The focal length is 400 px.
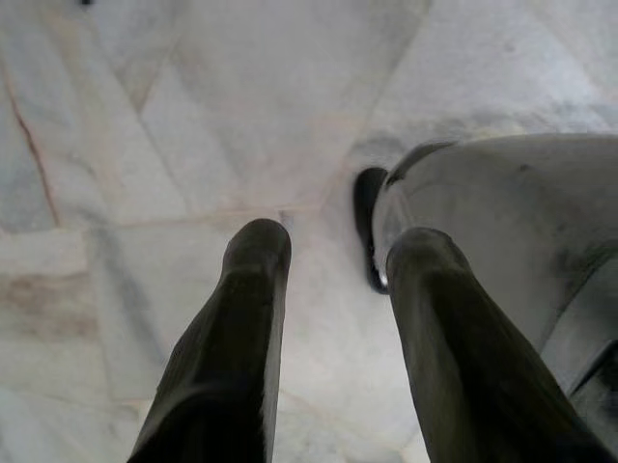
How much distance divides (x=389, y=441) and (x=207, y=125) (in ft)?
1.98

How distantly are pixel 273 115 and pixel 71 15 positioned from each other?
1.161ft

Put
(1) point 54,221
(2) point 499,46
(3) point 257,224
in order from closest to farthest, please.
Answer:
(3) point 257,224, (2) point 499,46, (1) point 54,221

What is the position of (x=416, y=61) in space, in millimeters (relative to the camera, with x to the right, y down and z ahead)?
(155, -254, 578)

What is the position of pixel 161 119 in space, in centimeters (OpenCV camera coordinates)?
(-23.8, -18.1, 62.4)

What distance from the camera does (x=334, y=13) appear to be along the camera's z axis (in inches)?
22.71

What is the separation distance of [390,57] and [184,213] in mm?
401

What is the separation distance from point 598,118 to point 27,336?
3.279 ft

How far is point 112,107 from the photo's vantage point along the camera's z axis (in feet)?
2.06

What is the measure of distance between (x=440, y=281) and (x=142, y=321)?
0.69 m

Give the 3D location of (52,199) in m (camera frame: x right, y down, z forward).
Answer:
(-0.434, -0.057, 0.658)

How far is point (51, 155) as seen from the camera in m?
0.65

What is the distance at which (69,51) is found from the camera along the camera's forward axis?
62.0 cm

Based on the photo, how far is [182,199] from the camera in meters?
0.64

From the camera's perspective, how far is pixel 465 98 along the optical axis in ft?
1.91

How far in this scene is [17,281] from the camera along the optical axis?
684 millimetres

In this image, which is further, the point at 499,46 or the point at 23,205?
the point at 23,205

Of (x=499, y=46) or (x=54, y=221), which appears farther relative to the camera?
(x=54, y=221)

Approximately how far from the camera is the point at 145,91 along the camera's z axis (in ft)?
2.03

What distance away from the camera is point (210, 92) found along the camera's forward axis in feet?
2.00

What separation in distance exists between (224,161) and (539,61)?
492mm

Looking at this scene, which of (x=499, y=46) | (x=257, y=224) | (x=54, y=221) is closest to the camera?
(x=257, y=224)
